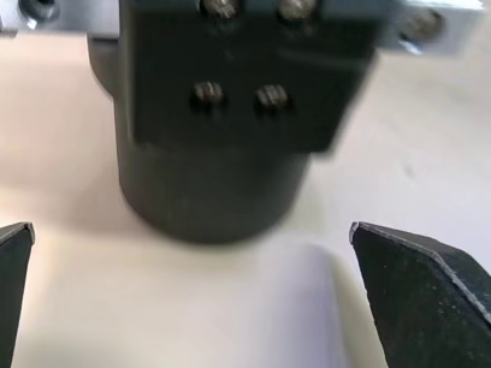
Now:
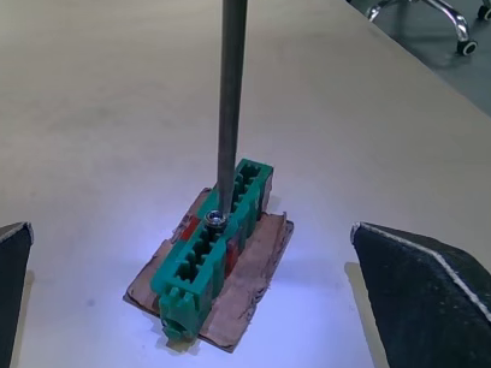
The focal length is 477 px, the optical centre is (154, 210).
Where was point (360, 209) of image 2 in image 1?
out of view
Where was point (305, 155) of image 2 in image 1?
out of view
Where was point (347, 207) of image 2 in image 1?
out of view
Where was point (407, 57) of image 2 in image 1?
out of view
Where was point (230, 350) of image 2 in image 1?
out of view
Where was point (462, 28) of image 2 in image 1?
out of view
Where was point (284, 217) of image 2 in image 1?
out of view
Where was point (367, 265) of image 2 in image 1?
on the gripper
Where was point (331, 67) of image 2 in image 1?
out of view
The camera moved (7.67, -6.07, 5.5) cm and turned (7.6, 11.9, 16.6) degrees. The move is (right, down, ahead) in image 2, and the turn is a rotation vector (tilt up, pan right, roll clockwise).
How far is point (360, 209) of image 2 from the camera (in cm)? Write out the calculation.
Same point in image 1: out of view, so can't triangulate
Depth by eye ≈ 12.5 cm
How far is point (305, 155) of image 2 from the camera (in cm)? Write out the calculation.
Same point in image 1: out of view, so can't triangulate
Depth by eye ≈ 14.1 cm
